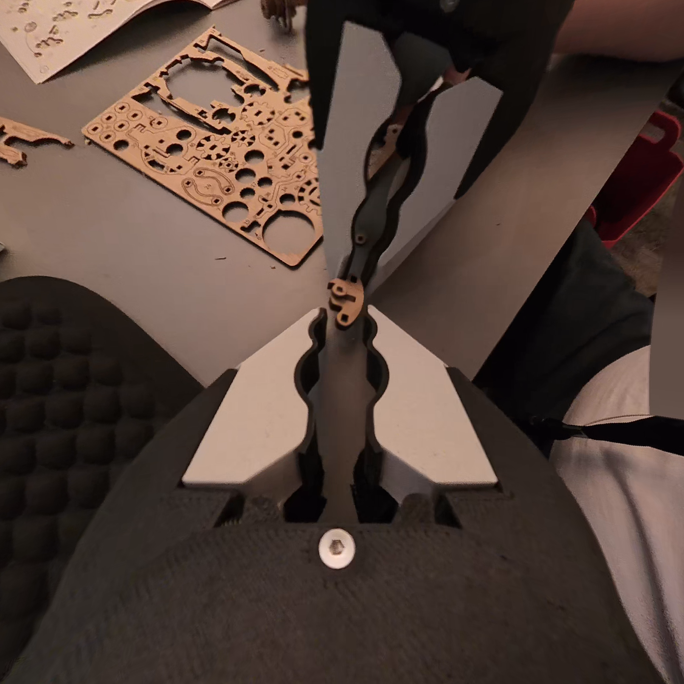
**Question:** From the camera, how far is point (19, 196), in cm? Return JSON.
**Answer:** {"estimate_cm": 18.8}

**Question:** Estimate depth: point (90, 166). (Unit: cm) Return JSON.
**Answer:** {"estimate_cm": 19.7}

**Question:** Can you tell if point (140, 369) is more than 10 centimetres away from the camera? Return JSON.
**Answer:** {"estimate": true}

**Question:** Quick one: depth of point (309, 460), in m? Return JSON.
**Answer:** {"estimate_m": 0.076}

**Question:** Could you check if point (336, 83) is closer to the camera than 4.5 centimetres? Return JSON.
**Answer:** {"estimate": false}

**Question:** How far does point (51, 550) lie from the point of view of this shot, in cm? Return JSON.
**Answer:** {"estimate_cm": 11.7}

